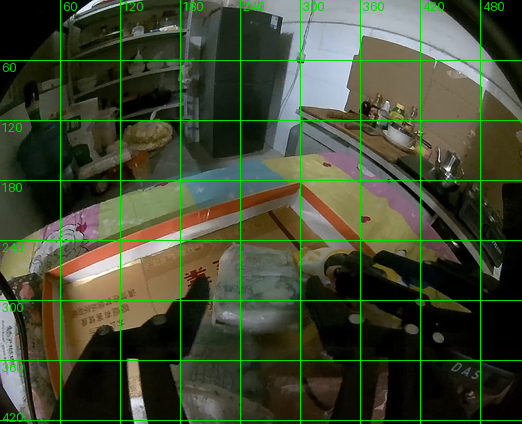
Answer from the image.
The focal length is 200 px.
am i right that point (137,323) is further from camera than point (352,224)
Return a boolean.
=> false
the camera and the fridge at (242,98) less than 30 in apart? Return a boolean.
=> false
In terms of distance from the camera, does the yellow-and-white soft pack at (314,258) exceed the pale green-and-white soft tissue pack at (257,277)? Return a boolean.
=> true
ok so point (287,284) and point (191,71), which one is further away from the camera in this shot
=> point (191,71)
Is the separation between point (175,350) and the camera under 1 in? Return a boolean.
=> false
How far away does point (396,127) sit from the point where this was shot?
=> 27.9 in
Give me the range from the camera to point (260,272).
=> 5.2 in
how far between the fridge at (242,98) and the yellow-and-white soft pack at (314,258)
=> 69.8 in
